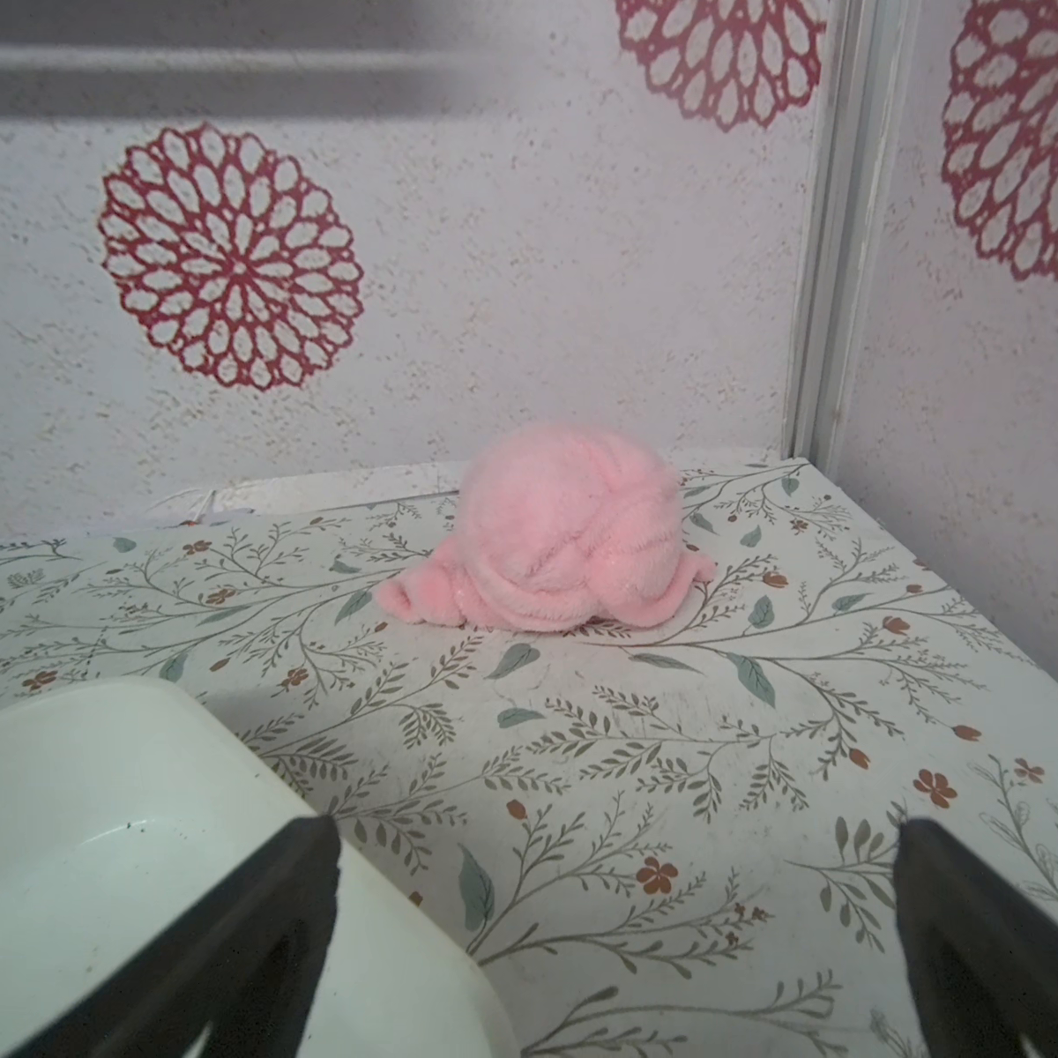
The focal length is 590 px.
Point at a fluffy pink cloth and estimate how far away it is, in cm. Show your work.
Pixel: (562, 550)
Endpoints: (542, 632), (553, 426)
Size in pixels = sqrt((553 - 542)^2 + (632 - 426)^2) = 206 px
Physical size ≈ 11.1 cm
Distance = focal length * physical size / size in pixels = 590 * 11.1 / 206 = 31.8 cm
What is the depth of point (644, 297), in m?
0.497
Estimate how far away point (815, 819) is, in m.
0.246
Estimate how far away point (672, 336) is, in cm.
51.5
